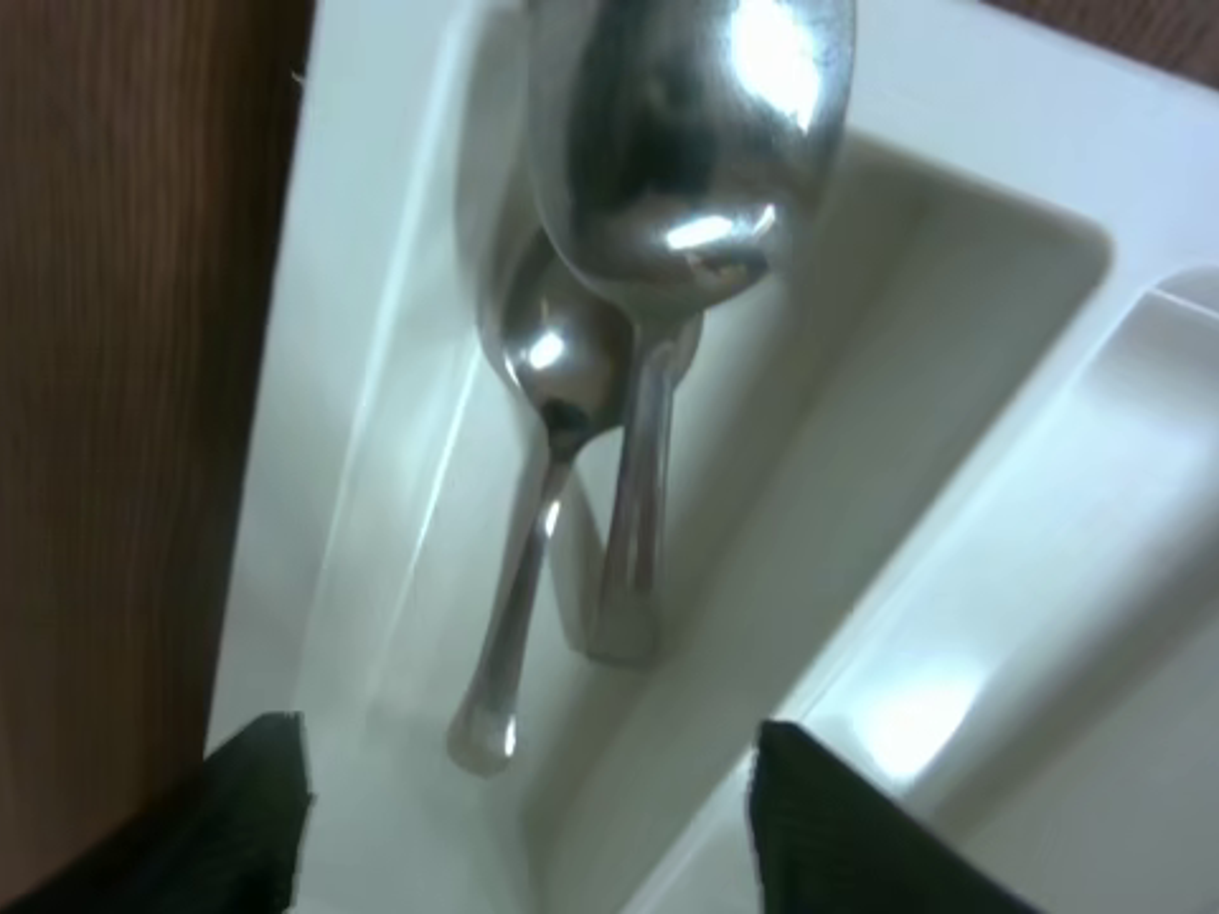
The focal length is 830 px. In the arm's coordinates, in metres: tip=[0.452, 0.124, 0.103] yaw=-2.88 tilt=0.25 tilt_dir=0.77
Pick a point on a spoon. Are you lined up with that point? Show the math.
Spoon: at (565, 331)
Where the gripper would land: (622, 387)
Gap right in the image: about -0.012 m
Gap up in the image: about 0.013 m
Image right, in the arm's axes = (cos(yaw), sin(yaw)) = (cos(-2.88), sin(-2.88)) = (-0.966, -0.259)
Image up, in the arm's axes = (-sin(yaw), cos(yaw)) = (0.259, -0.966)
Move = gap right * image right + gap up * image up = -0.012 * (-0.966, -0.259) + 0.013 * (0.259, -0.966) = (0.015, -0.009) m
Target = tip + move = (0.452, 0.124) + (0.015, -0.009) = (0.467, 0.115) m
Length of the move = sqrt(0.015^2 + (-0.009)^2) = 0.017 m
Lined up (within 0.02 m)? 0.017 < 0.02, so yes
